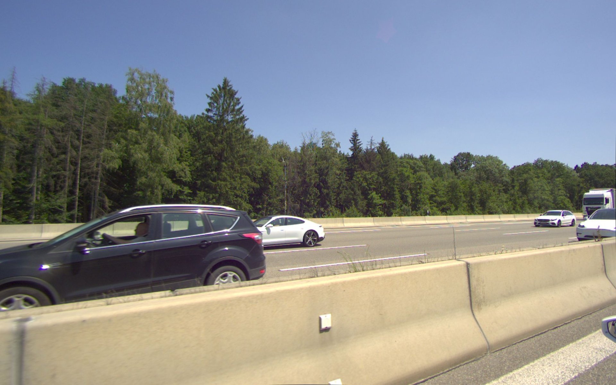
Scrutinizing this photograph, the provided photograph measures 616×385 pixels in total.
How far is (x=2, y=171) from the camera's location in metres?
37.5

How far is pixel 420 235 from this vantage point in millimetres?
17008

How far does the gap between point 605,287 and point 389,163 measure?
6353 centimetres

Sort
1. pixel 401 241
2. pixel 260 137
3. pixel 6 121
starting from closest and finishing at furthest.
pixel 401 241 < pixel 6 121 < pixel 260 137

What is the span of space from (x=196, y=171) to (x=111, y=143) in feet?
51.0

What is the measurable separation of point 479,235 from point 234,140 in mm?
41214

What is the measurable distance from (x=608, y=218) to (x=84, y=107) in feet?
208

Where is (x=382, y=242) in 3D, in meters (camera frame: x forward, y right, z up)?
(14.01, 3.19, -2.04)

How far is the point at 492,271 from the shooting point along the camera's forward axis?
3.50m

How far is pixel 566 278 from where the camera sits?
14.3 ft

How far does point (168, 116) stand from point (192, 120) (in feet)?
78.3

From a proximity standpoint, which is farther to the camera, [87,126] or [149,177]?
[87,126]

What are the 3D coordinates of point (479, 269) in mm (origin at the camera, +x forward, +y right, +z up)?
(3352, 1796, -766)

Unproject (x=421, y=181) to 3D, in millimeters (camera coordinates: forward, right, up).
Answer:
(65869, 23246, 2685)

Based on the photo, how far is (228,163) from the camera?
171 feet

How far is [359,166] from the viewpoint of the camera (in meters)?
77.1

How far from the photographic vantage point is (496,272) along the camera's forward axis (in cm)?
352

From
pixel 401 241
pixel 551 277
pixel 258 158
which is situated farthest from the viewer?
pixel 258 158

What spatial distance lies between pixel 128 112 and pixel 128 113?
6.5 inches

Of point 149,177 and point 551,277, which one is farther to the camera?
point 149,177

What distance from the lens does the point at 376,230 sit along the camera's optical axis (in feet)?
70.1

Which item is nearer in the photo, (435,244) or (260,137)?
(435,244)

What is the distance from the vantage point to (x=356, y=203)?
6186 cm
